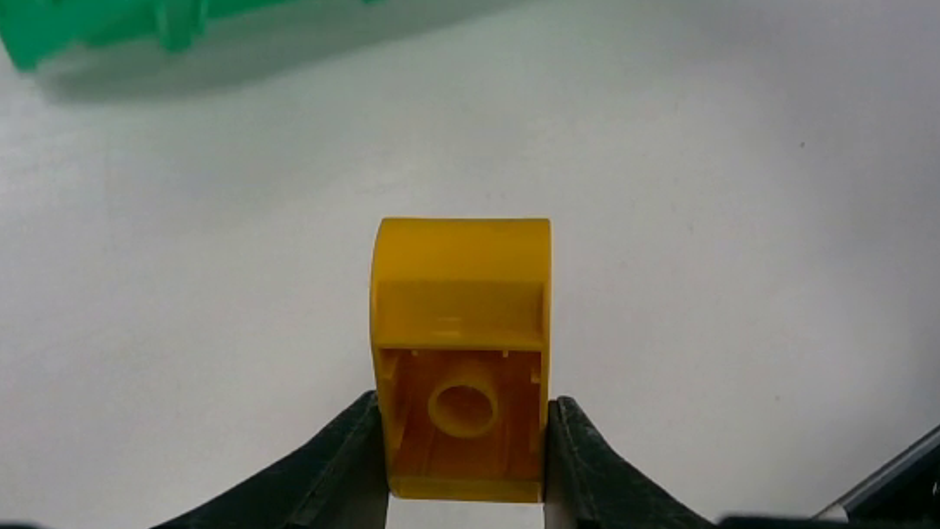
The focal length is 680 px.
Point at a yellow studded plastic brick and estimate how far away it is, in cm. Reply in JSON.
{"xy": [460, 288], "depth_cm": 11.7}
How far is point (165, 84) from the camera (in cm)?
28.0
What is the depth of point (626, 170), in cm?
37.6
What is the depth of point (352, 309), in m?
0.320
